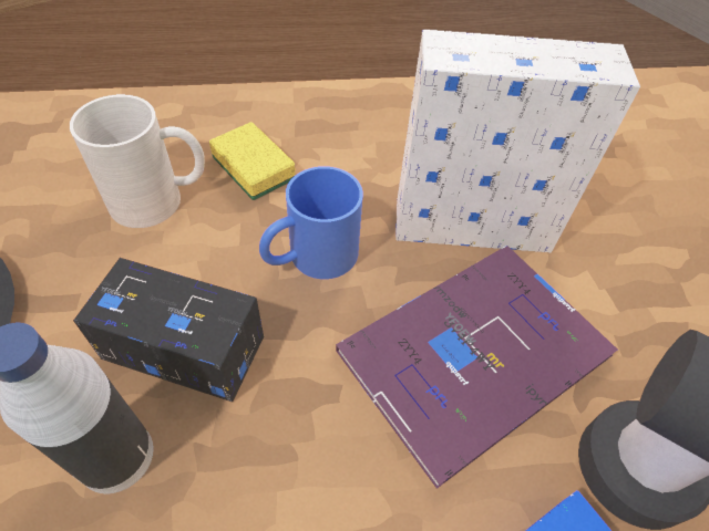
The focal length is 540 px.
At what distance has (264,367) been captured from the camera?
0.494 metres

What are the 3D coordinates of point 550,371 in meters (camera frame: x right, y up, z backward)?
(0.177, -0.096, -0.490)

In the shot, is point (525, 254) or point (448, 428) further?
point (525, 254)

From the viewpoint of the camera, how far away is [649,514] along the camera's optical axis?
1.315 feet

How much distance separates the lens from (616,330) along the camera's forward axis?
0.534 meters

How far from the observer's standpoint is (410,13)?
2.457 metres

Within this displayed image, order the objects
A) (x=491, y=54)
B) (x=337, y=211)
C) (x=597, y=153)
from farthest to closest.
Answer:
(x=337, y=211)
(x=597, y=153)
(x=491, y=54)

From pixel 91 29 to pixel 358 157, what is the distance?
2.134 m

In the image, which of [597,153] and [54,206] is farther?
[54,206]

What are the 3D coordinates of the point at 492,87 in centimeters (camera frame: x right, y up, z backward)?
(11.0, 14.1, -43.1)

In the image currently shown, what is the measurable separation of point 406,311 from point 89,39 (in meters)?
2.276

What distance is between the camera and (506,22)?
8.024ft

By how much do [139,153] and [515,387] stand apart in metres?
0.410

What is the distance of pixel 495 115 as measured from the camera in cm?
45.2

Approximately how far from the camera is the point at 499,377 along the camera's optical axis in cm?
48.4

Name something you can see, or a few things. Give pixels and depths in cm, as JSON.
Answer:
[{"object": "mug", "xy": [319, 238], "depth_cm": 50.3}, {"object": "box", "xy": [173, 328], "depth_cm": 43.6}, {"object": "bottle", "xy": [70, 412], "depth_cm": 32.2}]

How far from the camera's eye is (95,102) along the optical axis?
53.5cm

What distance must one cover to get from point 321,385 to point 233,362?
8.7cm
